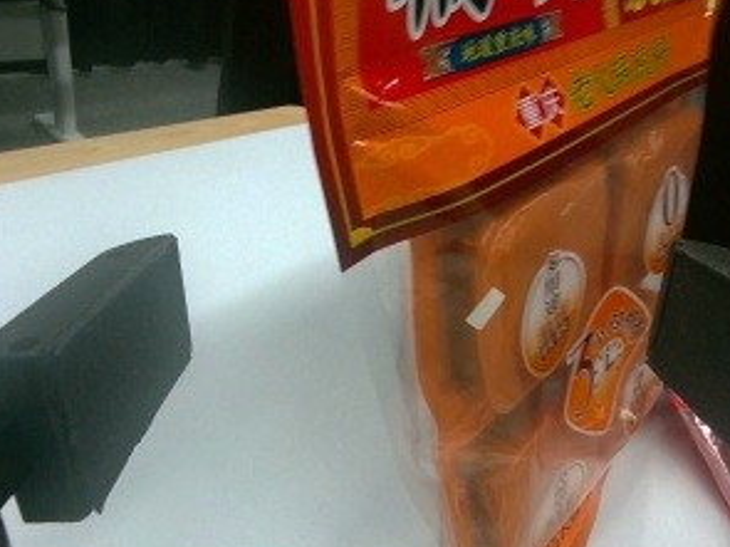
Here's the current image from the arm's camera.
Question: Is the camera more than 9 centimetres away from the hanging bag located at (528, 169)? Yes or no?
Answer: yes

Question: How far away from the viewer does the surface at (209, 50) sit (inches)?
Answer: Its depth is about 96.5 inches.

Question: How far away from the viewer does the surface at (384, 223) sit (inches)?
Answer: About 4.7 inches from the camera.

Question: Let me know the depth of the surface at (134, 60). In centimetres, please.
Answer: Maybe 222.6 centimetres.

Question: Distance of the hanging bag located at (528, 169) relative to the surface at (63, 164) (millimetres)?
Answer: They're about 371 millimetres apart.

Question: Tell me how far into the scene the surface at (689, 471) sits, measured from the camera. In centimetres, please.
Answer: Looks like 26.9 centimetres.

